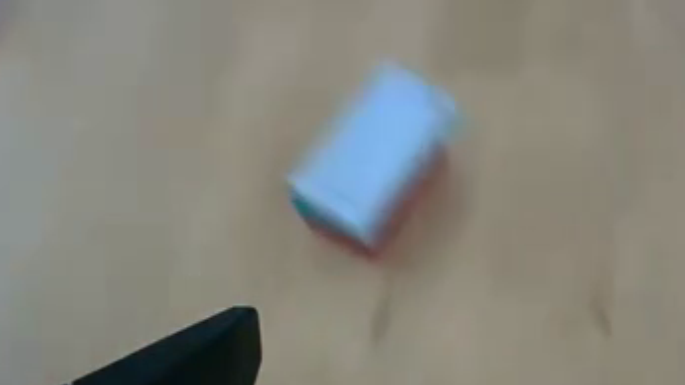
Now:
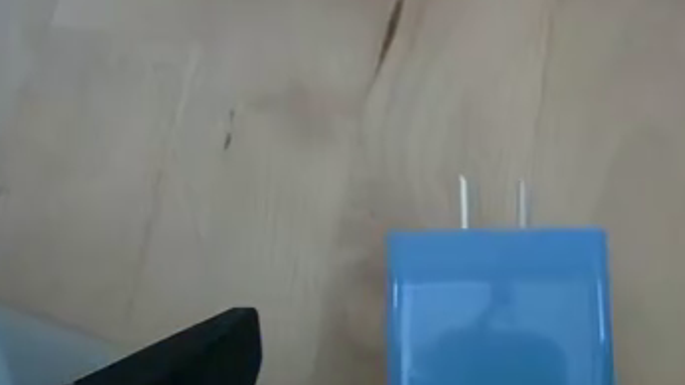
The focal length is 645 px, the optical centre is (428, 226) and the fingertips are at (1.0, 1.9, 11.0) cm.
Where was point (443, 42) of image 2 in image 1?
[414, 328]
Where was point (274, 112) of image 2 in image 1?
[302, 380]
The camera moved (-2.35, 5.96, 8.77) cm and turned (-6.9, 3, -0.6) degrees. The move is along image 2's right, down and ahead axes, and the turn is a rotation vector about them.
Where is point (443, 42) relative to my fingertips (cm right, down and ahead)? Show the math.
Same point in image 1: (414, 328)
Lens distortion: small
Without the rotation = (414, 328) rotated by (6.9, -3, 0.6) degrees = (380, 249)
Shift in y = 249 - 42 = 207 px
Pixels from centre = 249 - 226 = 23 px
Depth = (focal length * move down - pixels from centre * move ahead) / shift = (645 * 5.96 - 23 * 8.77) / 207 = (3844.2 - 201.71) / 207 = 3642.49 / 207 = 17.6 cm
Right of the camera = (x - centre x) * depth / focal length = (443 - 428) * 17.6 / 645 = 0.4 cm
Down from the camera = (y - centre y) * depth / focal length = (42 - 226) * 17.6 / 645 = -5.0 cm
From the fingertips = (right, down, depth) - fingertips = (0.4, -5.0, 17.6) - (1.0, 1.9, 11.0) = (-0.6, -6.9, 6.6) cm
Between the fingers? no
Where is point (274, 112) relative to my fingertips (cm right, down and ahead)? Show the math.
Same point in image 1: (302, 380)
Lens distortion: small
Without the rotation = (302, 380) rotated by (6.9, -3, 0.6) degrees = (268, 300)
Shift in y = 300 - 112 = 188 px
Pixels from centre = 300 - 226 = 74 px
Depth = (focal length * move down - pixels from centre * move ahead) / shift = (645 * 5.96 - 74 * 8.77) / 188 = (3844.2 - 648.98) / 188 = 3195.22 / 188 = 17.0 cm
Right of the camera = (x - centre x) * depth / focal length = (274 - 428) * 17.0 / 645 = -4.1 cm
Down from the camera = (y - centre y) * depth / focal length = (112 - 226) * 17.0 / 645 = -3.0 cm
From the fingertips = (right, down, depth) - fingertips = (-4.1, -3.0, 17.0) - (1.0, 1.9, 11.0) = (-5.1, -4.9, 6.0) cm
Between the fingers? no
